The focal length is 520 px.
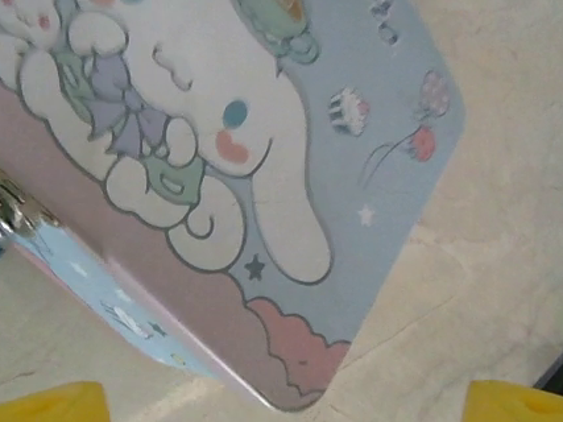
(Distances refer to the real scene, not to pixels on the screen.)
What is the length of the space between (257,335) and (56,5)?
0.082 metres

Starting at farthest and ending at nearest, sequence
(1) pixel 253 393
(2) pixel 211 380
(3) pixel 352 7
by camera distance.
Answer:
(2) pixel 211 380 → (3) pixel 352 7 → (1) pixel 253 393

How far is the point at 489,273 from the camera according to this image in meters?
0.334

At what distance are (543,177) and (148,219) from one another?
0.369m

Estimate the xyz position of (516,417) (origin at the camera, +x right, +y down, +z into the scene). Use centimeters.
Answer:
(3.4, 3.0, 7.4)

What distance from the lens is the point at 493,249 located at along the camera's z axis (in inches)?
13.32

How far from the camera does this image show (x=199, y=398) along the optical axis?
194 mm

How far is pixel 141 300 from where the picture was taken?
11.3 centimetres

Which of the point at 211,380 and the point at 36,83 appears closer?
the point at 36,83

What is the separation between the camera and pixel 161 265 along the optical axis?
4.24 inches

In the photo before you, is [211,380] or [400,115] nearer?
[400,115]

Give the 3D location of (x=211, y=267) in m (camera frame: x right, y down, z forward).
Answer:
(-0.016, 0.013, 0.116)

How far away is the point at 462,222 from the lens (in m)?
0.317

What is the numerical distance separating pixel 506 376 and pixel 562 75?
0.258m

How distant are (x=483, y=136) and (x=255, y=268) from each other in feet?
0.876

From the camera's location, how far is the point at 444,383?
293 millimetres

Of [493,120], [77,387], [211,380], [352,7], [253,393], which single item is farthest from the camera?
[493,120]

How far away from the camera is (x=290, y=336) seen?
12.8cm

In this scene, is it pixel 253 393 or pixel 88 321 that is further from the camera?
pixel 88 321

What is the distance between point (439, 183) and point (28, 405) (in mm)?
266

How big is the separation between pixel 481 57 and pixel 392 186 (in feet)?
0.782

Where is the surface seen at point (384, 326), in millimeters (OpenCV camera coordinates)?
(52, 59, 263)

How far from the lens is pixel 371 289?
0.147 m
